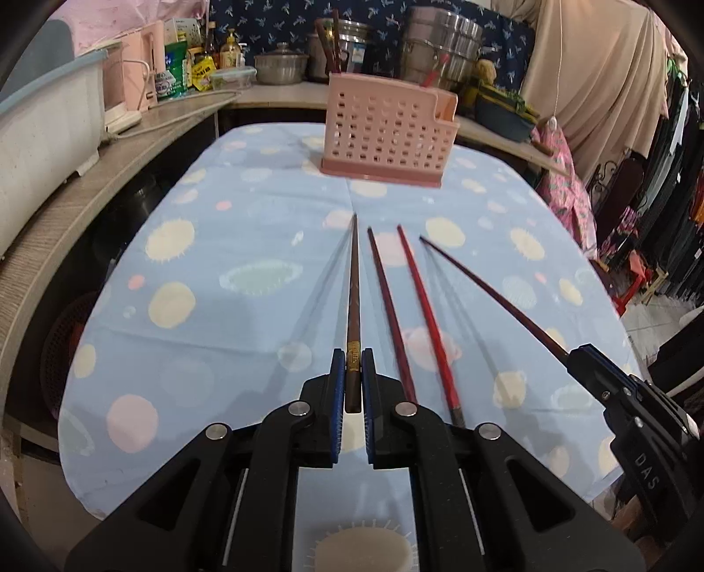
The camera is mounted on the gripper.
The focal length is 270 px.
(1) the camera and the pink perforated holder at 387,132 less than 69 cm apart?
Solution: Yes
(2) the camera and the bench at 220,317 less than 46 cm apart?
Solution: Yes
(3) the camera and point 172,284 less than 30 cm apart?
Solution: Yes
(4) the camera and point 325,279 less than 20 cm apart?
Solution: No
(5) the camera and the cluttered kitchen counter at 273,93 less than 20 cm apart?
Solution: No
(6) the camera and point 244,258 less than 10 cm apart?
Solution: No
